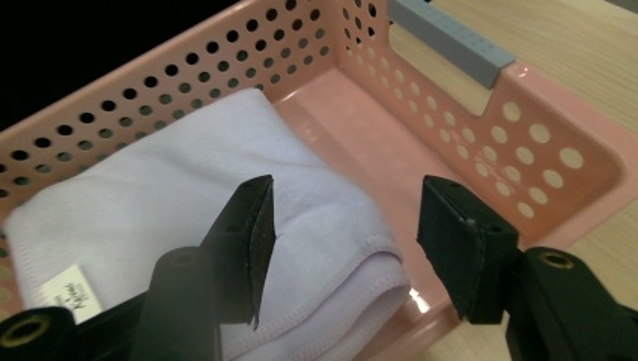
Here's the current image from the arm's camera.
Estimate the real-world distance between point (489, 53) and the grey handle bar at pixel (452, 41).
0.020 metres
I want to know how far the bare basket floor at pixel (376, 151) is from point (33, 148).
0.218 metres
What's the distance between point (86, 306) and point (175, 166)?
0.087 metres
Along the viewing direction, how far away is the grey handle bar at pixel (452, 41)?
0.157 metres
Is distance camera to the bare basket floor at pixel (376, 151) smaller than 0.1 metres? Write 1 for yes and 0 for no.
0
